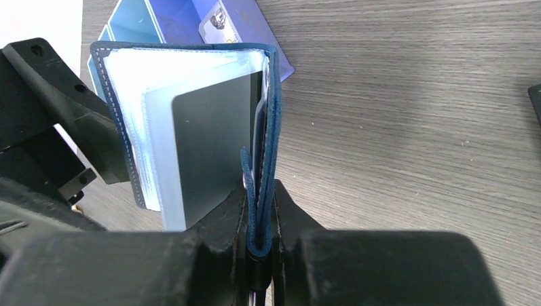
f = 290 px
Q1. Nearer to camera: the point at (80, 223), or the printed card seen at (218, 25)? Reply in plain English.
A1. It's the point at (80, 223).

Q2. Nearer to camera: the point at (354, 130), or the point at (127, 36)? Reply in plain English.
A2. It's the point at (354, 130).

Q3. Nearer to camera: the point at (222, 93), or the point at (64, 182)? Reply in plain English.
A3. It's the point at (222, 93).

